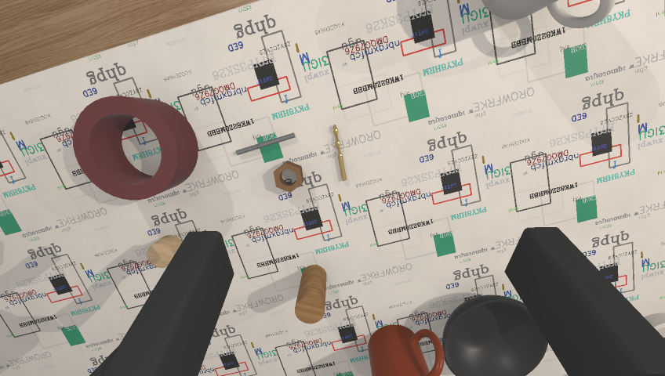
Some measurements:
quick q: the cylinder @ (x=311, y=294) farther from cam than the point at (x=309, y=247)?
no
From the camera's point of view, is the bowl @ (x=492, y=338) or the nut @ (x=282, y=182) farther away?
bowl
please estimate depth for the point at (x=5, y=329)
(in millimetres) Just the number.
420
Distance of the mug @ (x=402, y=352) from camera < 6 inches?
no
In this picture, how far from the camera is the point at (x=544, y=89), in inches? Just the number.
13.1
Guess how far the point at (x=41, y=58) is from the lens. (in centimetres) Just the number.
104.4
